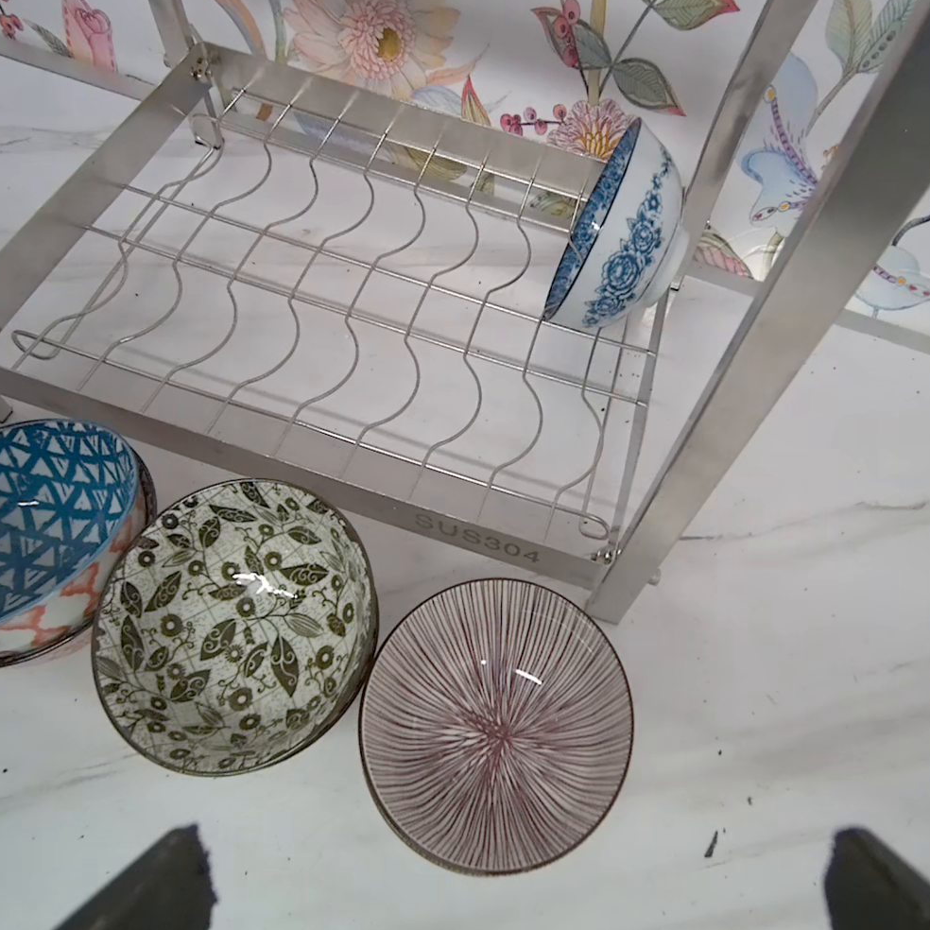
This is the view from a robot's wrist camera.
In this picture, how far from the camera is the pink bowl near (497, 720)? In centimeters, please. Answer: Approx. 30.4 cm
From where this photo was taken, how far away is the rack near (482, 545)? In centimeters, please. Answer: Approx. 32.4 cm
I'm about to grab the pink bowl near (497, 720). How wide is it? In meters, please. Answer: Approx. 0.116 m
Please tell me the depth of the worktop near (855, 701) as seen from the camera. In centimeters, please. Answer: Approx. 35.7 cm
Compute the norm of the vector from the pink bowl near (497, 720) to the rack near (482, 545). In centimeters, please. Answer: Approx. 8.0 cm
